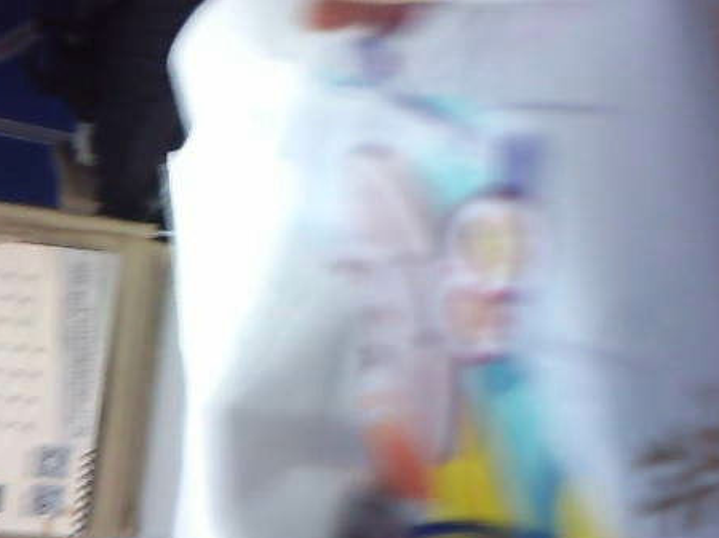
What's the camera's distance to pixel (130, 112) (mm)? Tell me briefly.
Pixel (130, 112) appears at a camera distance of 408mm.
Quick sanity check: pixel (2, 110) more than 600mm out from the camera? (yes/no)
yes
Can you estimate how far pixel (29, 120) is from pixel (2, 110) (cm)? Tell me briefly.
Taking depth into account, pixel (2, 110) and pixel (29, 120) are 2.5cm apart.
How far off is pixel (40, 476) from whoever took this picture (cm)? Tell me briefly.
The depth of pixel (40, 476) is 41.8cm.
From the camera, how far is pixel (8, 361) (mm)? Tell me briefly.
The distance between the lens and pixel (8, 361) is 419mm.
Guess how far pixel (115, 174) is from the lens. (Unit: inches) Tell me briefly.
The camera sees pixel (115, 174) at a depth of 17.1in.
